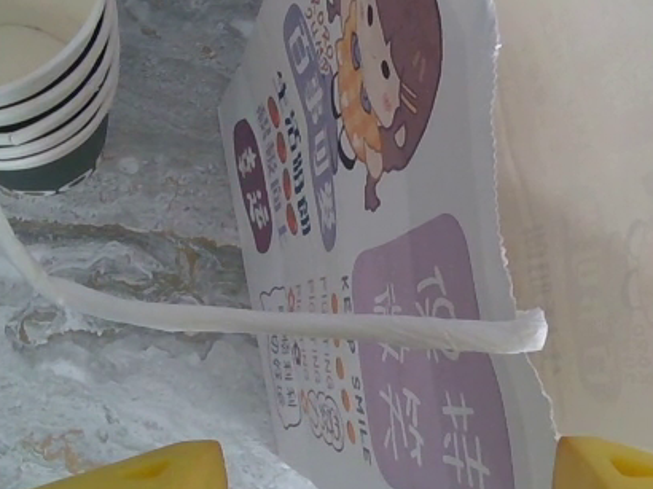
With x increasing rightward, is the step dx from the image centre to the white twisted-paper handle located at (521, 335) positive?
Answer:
Yes
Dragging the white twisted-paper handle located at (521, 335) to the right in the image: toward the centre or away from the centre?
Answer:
Away from the centre
